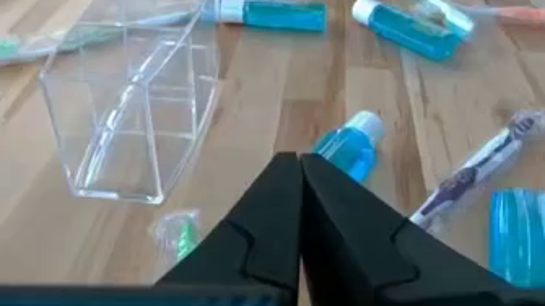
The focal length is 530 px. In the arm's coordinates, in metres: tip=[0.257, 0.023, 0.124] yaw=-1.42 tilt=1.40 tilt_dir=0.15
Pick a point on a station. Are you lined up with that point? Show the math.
Station: pixel (139, 98)
Spot straight below the gripper: below the image
Gap right in the image ≈ -0.089 m
Gap up in the image ≈ 0.244 m
Image right, in the arm's axes = (cos(yaw), sin(yaw)) = (cos(-1.42), sin(-1.42)) = (0.150, -0.989)
Image up, in the arm's axes = (-sin(yaw), cos(yaw)) = (0.989, 0.150)
Move = gap right × image right + gap up × image up = -0.089 × (0.150, -0.989) + 0.244 × (0.989, 0.150) = (0.228, 0.125) m
New position = tip + move = (0.257, 0.023) + (0.228, 0.125) = (0.485, 0.148) m
Length of the move = √(0.228² + 0.125²) = 0.260 m
Lined up (within 0.02 m)? 0.260 ≥ 0.02, so no
